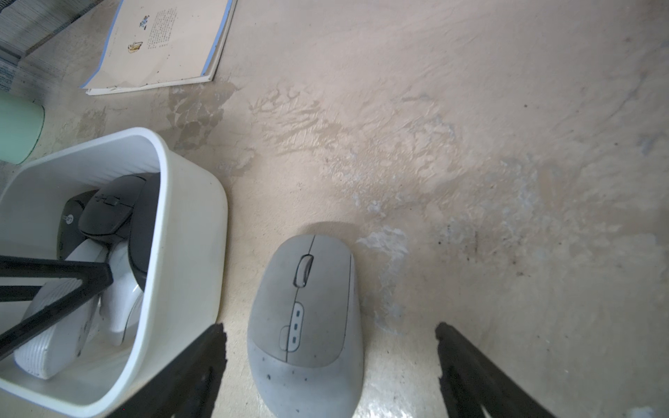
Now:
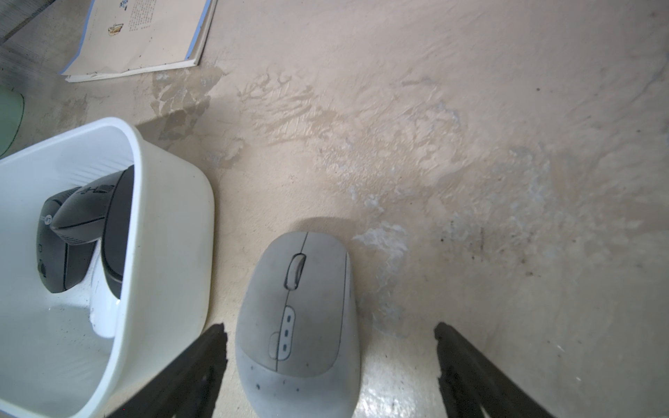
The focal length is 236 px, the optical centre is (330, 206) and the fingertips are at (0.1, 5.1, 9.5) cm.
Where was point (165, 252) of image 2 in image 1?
[184, 253]
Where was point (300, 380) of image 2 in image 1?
[308, 370]
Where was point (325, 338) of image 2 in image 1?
[332, 331]
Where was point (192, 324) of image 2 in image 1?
[204, 322]
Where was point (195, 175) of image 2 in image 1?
[211, 182]
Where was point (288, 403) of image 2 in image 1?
[297, 392]
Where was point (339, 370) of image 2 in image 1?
[344, 362]
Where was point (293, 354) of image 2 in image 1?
[302, 346]
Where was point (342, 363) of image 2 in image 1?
[347, 355]
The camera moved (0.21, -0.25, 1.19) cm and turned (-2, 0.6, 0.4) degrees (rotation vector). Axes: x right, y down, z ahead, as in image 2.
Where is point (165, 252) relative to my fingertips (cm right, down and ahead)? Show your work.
Match in image 1: (184, 253)
Lens distortion: small
With the camera's turn undone = (184, 253) rotated by (2, -0.6, -0.4) degrees = (182, 246)
Shift in x = 182 - 165 = 17 px
Pixels from centre = 182 - 330 = -148 px
Depth = (focal length * move right - pixels from centre * move ahead) / shift = (236 * 0.21 - (-148) * 1.19) / 17 = (49.56 - (-176.12)) / 17 = 225.68 / 17 = 13.3 cm
Right of the camera: about -9.4 cm
Down from the camera: about 2.4 cm
Offset = (right, down, depth) - fingertips = (-9.4, 2.4, 13.3) - (0.1, 5.1, 9.5) = (-9.5, -2.7, 3.8) cm
Between the fingers? no
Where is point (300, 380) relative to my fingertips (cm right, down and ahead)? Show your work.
Match in image 1: (308, 370)
Lens distortion: small
With the camera's turn undone = (308, 370) rotated by (2, -0.6, -0.4) degrees = (307, 358)
Shift in y = 358 - 380 = -22 px
Pixels from centre = 358 - 206 = 152 px
Depth = (focal length * move down - pixels from centre * move ahead) / shift = (236 * (-0.25) - 152 * 1.19) / (-22) = (-59 - 180.88) / (-22) = -239.88 / (-22) = 10.9 cm
Right of the camera: about -1.4 cm
Down from the camera: about 7.5 cm
Offset = (right, down, depth) - fingertips = (-1.4, 7.5, 10.9) - (0.1, 5.1, 9.5) = (-1.5, 2.4, 1.4) cm
Between the fingers? no
